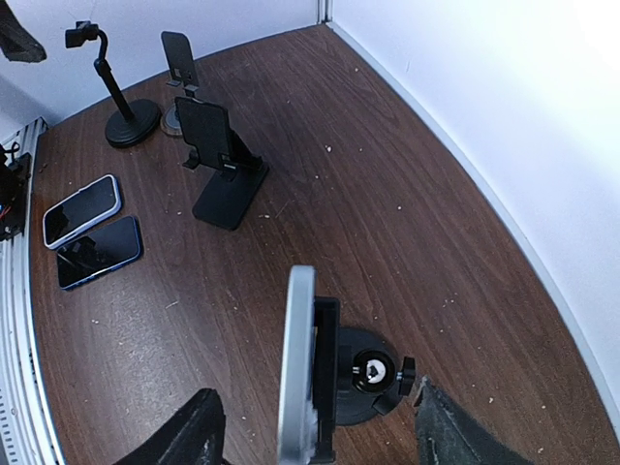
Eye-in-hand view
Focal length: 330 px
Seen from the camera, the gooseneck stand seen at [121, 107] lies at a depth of 46.8 cm.
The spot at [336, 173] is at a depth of 46.3 cm.
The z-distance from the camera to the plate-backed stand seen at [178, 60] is 43.5 cm.
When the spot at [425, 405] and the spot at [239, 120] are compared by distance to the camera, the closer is the spot at [425, 405].
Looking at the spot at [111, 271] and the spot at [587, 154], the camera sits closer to the spot at [587, 154].
